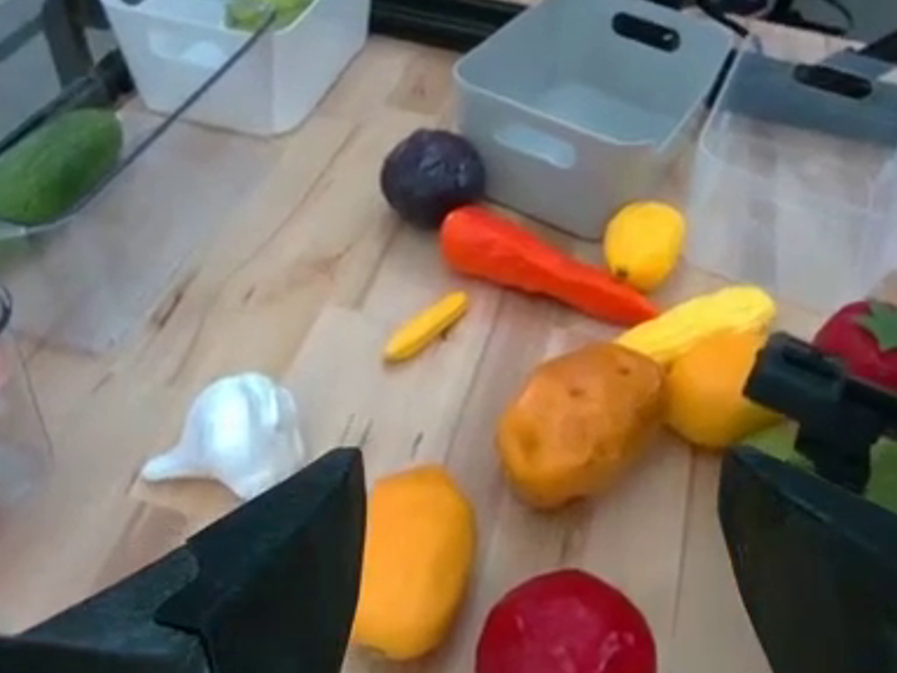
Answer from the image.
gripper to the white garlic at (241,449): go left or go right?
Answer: left
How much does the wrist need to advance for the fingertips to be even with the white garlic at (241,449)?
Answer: about 19.3 centimetres
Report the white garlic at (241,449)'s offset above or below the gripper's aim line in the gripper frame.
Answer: down 9.2 centimetres
